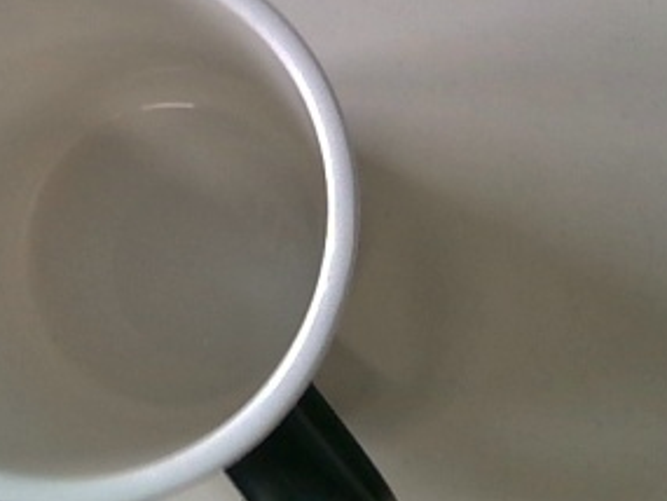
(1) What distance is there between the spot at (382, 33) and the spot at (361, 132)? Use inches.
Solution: The estimated distance from the spot at (361, 132) to the spot at (382, 33) is 1.1in.
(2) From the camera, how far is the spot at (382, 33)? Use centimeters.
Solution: In this image, the depth of the spot at (382, 33) is roughly 24.0cm.
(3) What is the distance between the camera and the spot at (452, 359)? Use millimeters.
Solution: The distance between the lens and the spot at (452, 359) is 230mm.
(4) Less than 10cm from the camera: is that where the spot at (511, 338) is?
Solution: No
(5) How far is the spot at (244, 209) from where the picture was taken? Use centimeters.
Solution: The spot at (244, 209) is at a depth of 23.5cm.
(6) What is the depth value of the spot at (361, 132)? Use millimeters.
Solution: The estimated depth of the spot at (361, 132) from the camera is 238mm.
